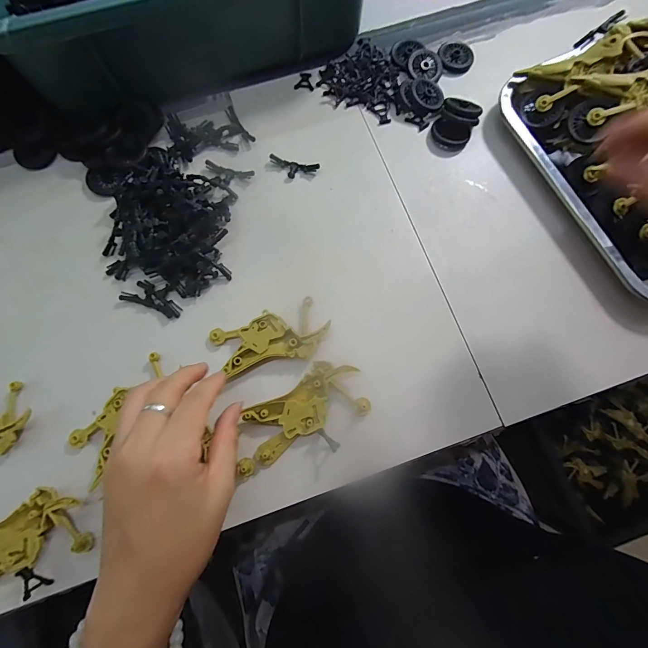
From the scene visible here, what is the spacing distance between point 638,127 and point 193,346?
1.096 feet

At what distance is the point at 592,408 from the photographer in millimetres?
758

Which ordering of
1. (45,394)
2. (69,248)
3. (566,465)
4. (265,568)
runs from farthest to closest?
1. (566,465)
2. (265,568)
3. (69,248)
4. (45,394)

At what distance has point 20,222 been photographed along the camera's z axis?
33.0 centimetres

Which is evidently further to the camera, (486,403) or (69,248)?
(69,248)

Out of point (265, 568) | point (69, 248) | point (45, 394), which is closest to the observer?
point (45, 394)

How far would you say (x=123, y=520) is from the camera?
172mm

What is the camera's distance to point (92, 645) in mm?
181

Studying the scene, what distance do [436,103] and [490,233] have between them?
14.9cm

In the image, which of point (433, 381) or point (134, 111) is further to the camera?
point (134, 111)

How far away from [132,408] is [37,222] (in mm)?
246

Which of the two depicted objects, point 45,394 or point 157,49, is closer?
point 45,394

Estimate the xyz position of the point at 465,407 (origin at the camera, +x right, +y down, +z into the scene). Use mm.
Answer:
(119, 70, 298)

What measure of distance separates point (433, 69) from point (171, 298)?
0.354 m

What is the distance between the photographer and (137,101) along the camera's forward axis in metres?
0.345

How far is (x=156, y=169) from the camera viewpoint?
0.324 meters

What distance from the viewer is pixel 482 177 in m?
0.347

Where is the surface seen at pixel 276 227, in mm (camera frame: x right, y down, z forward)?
(-46, -92, 338)

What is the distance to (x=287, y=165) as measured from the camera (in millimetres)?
346

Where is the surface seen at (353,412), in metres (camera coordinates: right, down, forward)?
(0.024, 0.072, 0.288)

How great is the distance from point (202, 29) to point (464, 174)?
0.282 meters

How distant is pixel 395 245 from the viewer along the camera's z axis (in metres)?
0.330

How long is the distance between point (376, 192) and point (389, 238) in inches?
1.96
